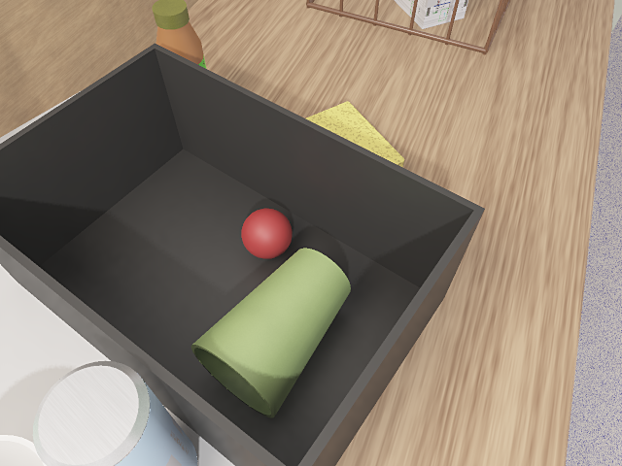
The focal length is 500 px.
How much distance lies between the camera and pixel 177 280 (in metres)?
0.42

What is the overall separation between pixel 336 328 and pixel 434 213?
123mm

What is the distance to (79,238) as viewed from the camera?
45.0 cm

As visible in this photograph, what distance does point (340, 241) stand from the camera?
0.45m

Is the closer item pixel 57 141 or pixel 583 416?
pixel 57 141

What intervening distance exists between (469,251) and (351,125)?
0.16 metres

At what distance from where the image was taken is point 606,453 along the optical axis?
0.66m

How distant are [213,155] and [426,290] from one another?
27.6cm

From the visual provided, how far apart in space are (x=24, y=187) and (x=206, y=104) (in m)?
0.16

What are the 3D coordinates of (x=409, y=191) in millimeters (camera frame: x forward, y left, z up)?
(346, -68, 28)

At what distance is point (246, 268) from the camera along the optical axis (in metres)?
0.43

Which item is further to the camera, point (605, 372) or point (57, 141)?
point (605, 372)

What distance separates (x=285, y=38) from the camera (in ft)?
2.07

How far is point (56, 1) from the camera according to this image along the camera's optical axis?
2.840ft

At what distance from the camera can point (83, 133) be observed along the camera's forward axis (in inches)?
15.82

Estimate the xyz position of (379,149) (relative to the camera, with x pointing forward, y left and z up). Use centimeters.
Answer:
(46.5, -6.3, 7.8)

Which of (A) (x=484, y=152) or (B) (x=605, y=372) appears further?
(B) (x=605, y=372)
